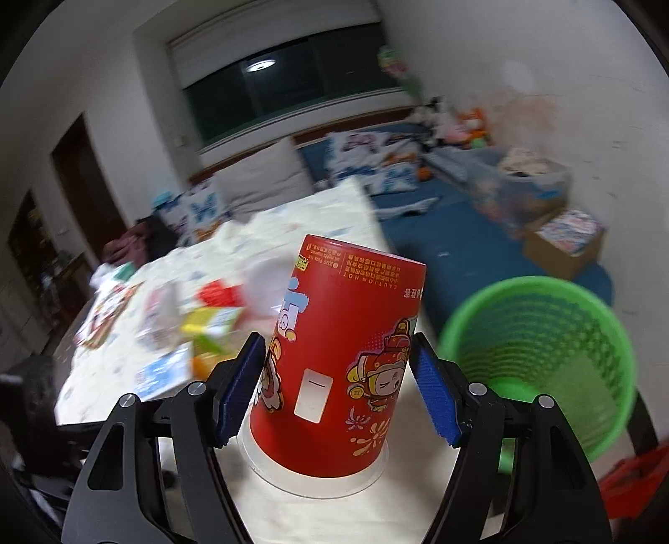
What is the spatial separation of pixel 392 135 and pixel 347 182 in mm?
1083

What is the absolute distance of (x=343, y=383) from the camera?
3.52 inches

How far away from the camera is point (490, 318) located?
0.313 meters

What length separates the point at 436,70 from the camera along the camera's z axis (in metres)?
1.235

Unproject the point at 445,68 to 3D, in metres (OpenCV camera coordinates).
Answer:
(0.667, -1.234, 1.114)

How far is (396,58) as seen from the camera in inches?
50.14

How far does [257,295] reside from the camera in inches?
12.63

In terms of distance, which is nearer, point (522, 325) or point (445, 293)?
point (522, 325)

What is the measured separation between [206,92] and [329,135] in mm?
1581

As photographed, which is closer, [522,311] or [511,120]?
[522,311]

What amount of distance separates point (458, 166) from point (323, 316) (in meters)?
1.325

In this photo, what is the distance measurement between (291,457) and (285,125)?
2.473 meters

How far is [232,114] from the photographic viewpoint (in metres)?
2.058

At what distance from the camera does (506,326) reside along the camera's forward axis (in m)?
0.327

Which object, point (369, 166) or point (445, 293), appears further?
point (369, 166)

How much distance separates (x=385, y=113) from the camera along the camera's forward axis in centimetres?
168.5

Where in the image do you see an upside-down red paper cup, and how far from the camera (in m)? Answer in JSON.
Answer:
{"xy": [339, 356], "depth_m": 0.089}

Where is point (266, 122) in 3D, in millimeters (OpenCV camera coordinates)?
(-660, -1375, 2065)
